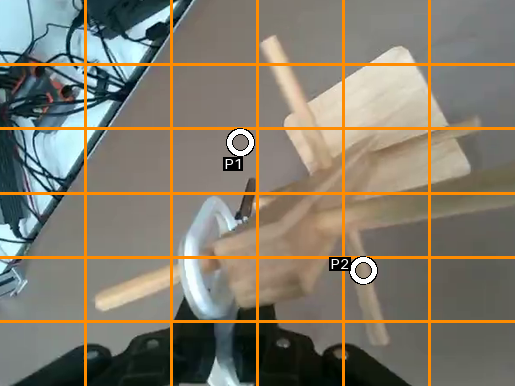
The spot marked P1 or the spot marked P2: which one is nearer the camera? spot marked P2
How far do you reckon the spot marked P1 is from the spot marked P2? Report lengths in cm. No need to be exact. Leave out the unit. 31
